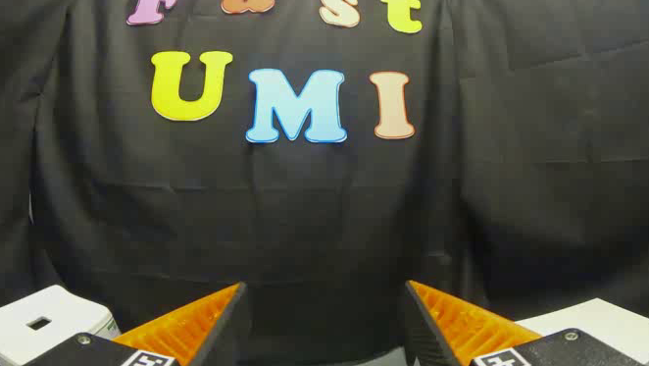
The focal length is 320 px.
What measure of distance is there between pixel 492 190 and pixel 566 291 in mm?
463

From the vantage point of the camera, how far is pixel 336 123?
111.0 centimetres

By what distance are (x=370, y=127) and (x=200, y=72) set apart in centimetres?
67.6

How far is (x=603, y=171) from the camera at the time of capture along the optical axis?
62.8cm

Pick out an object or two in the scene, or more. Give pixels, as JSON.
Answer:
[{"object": "white tank", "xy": [37, 328]}]

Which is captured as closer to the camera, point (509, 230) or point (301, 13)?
point (509, 230)

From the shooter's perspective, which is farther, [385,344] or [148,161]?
[385,344]

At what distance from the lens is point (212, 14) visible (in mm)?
1087

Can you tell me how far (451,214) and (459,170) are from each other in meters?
0.19

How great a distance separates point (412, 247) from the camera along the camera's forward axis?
116.5 centimetres

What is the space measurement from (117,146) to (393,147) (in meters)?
1.01

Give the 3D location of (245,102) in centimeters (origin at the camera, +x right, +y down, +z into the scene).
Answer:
(-28.2, -32.1, 107.8)

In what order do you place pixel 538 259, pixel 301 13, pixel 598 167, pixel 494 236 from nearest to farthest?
1. pixel 598 167
2. pixel 538 259
3. pixel 494 236
4. pixel 301 13

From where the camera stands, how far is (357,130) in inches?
44.13

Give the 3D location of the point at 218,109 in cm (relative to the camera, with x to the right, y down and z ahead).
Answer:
(-37.9, -29.1, 106.6)

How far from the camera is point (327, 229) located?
1094mm

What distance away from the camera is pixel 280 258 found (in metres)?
1.06

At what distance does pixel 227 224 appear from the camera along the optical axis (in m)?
1.04
